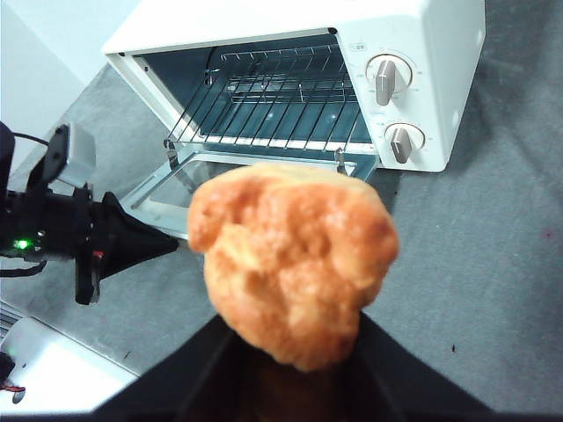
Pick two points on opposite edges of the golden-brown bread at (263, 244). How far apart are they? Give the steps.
Real size ~ 4.7 cm
Opposite edges: (189, 208), (374, 298)
Apparent size = sqrt((374 - 189)**2 + (298 - 208)**2) = 206 px
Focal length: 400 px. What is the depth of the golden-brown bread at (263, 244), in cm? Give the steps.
Distance from the camera = focal length * real size / apparent size = 400 * 4.7 / 206 = 9.1 cm
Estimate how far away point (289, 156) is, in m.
0.474
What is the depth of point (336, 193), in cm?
8.8
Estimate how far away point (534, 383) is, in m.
0.295
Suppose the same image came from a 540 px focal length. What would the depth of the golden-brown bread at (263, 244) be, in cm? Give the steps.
Distance from the camera = focal length * real size / apparent size = 540 * 4.7 / 206 = 12.3 cm
